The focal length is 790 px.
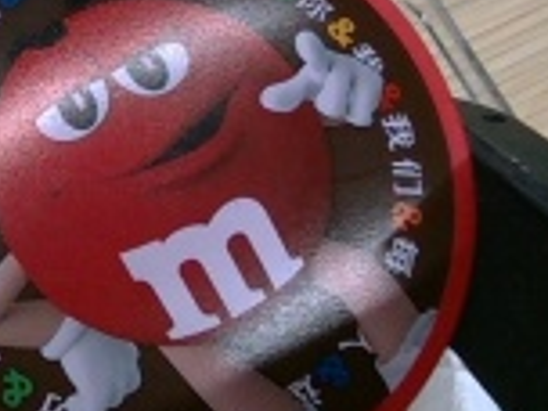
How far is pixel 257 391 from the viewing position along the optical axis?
0.069 meters

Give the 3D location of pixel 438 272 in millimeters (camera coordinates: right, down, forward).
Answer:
(14, 6, 75)

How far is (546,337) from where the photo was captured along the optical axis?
82 mm

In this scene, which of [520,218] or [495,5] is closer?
[520,218]

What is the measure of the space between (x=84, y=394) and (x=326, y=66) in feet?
0.118

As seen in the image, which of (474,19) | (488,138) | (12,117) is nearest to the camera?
(12,117)

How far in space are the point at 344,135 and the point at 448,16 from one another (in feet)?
0.884

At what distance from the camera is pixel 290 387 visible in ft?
0.228

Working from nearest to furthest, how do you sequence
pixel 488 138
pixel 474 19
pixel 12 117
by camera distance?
pixel 12 117 < pixel 488 138 < pixel 474 19

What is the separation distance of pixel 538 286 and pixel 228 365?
1.27 inches

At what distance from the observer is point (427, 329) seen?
0.074 m

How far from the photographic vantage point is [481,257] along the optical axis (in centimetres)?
9.0

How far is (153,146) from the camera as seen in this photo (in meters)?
0.068

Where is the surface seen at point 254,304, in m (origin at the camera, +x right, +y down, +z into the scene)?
(-0.002, 0.008, 0.069)

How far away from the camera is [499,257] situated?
8.8 centimetres

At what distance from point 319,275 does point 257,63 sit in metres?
0.019

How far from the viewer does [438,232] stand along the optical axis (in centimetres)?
7.5

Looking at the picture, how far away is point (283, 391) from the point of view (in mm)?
69

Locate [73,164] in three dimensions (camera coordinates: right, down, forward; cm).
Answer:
(-1.7, -0.4, 6.6)

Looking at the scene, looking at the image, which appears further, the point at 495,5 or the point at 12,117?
the point at 495,5
